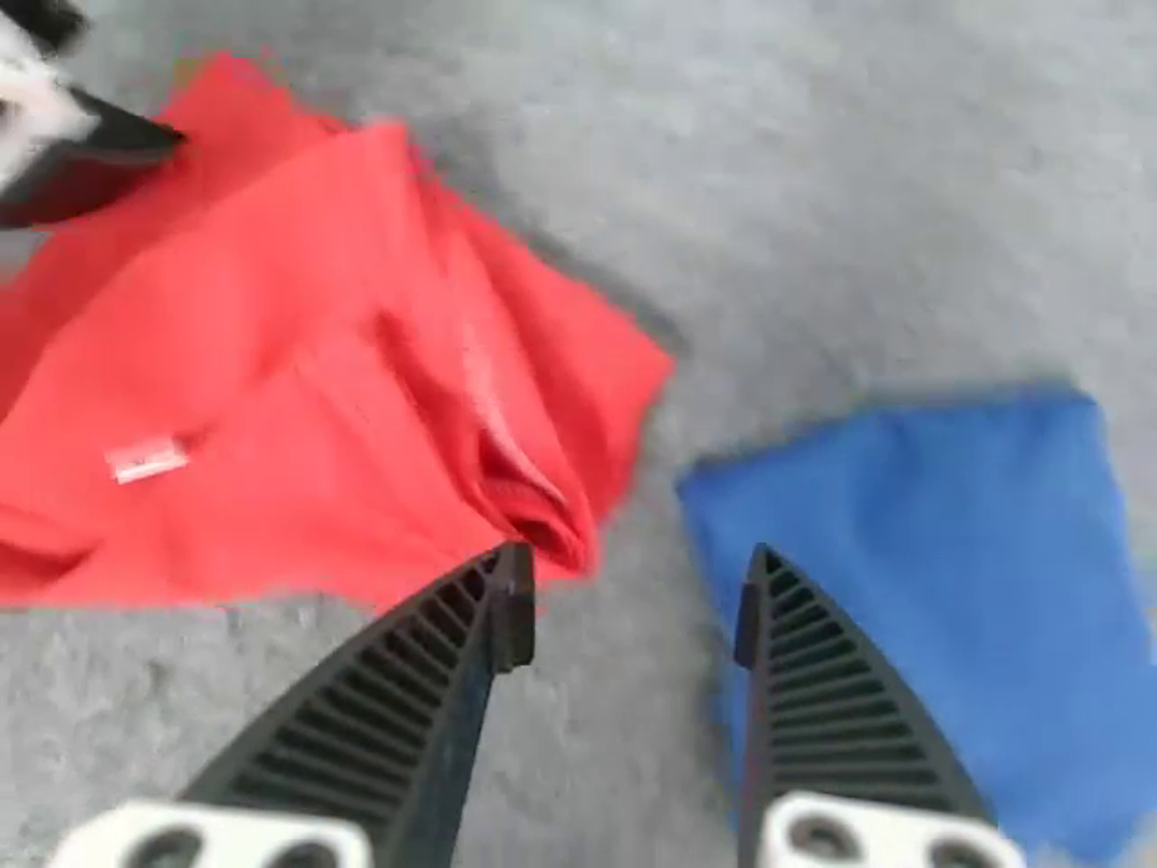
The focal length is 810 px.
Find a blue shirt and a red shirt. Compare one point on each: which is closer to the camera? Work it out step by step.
Blue shirt: pixel (939, 559), depth ≈ 25.9 cm
Red shirt: pixel (308, 398), depth ≈ 22.1 cm
Compare the depths: 22.1 < 25.9
Answer: red shirt
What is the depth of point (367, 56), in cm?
25.0
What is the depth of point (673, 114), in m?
0.266
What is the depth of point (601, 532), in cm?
26.6
